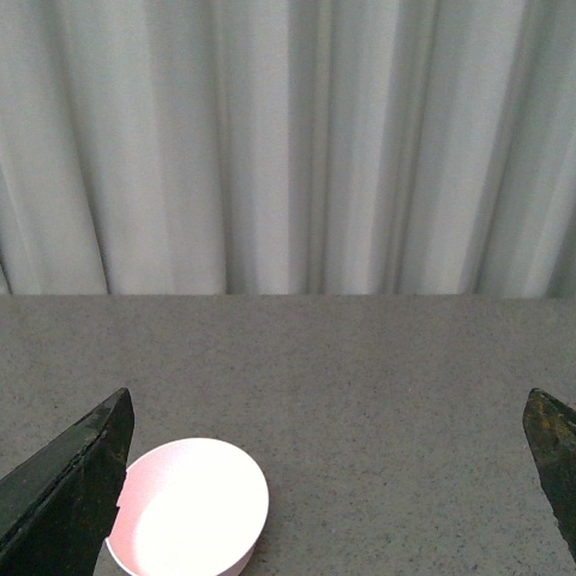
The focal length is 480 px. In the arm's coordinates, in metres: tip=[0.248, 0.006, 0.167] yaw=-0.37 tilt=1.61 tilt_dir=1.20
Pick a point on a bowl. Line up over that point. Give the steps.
Bowl: at (187, 504)
Going straight down, the gripper lands: below the image
Gap right in the image ≈ -0.091 m
Gap up in the image ≈ 0.196 m
Image right, in the arm's axes = (cos(yaw), sin(yaw)) = (cos(-0.37), sin(-0.37)) = (0.932, -0.362)
Image up, in the arm's axes = (-sin(yaw), cos(yaw)) = (0.362, 0.932)
Move = gap right × image right + gap up × image up = -0.091 × (0.932, -0.362) + 0.196 × (0.362, 0.932) = (-0.014, 0.216) m
Goal = tip + move = (0.248, 0.006) + (-0.014, 0.216) = (0.234, 0.222) m
Length of the move = √((-0.014)² + 0.216²) = 0.216 m
Lined up already (within 0.02 m)? 0.216 ≥ 0.02, so no
